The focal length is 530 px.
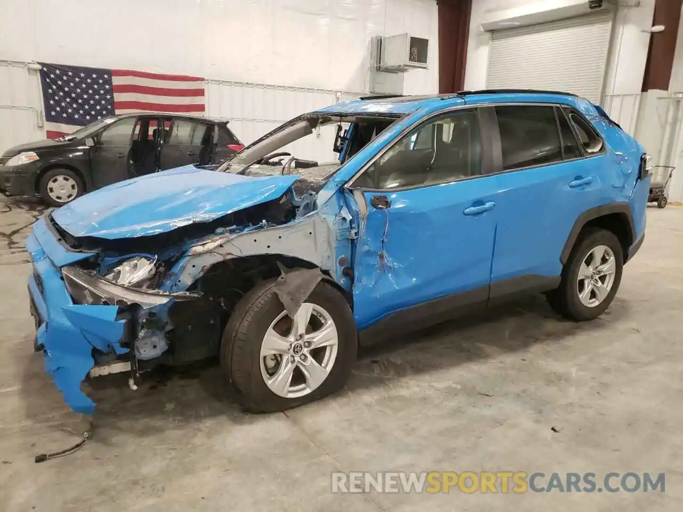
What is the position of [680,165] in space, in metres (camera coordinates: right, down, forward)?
(6.87, -1.84, 10.66)

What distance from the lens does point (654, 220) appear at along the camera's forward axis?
29.3 feet

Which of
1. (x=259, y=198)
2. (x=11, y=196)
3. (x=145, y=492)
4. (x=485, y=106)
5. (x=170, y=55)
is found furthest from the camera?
(x=170, y=55)

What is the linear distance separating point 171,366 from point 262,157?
5.11 ft

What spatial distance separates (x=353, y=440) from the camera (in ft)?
8.21

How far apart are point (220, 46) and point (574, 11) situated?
717cm

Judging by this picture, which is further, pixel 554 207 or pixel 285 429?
pixel 554 207

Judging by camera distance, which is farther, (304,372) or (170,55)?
(170,55)

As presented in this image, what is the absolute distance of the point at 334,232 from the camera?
2678 millimetres

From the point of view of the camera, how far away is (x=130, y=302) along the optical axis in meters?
2.24

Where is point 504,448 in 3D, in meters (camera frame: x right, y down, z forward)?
(0.77, 0.91, 2.47)

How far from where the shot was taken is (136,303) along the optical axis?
2.28 meters

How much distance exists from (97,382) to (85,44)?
8229 millimetres

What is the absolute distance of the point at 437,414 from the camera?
9.02 feet

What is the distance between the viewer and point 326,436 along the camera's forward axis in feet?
8.27

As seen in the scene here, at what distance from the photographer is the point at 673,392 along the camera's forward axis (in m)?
3.06

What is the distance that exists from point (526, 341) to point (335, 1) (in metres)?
9.66

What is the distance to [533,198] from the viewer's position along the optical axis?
130 inches

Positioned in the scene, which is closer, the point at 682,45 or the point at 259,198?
the point at 259,198

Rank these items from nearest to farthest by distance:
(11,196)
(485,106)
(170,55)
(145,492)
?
(145,492) < (485,106) < (11,196) < (170,55)

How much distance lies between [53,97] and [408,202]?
28.0ft

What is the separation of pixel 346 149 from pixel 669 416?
8.64ft

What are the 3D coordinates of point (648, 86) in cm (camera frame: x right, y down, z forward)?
(593, -327, 1016)
